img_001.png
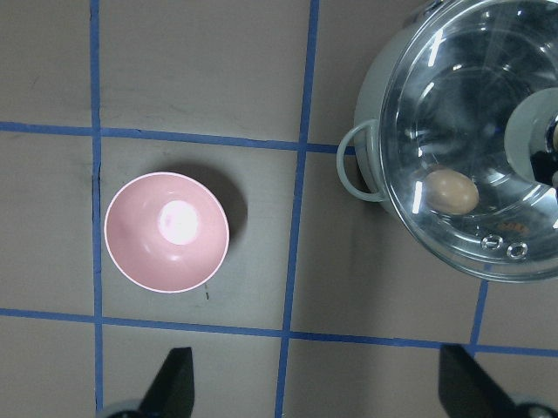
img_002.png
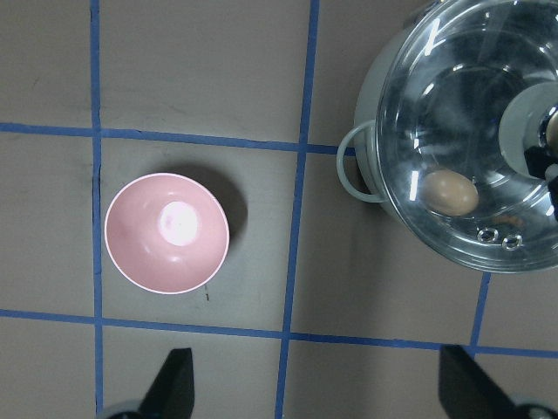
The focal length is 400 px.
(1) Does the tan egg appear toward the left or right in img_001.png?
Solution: right
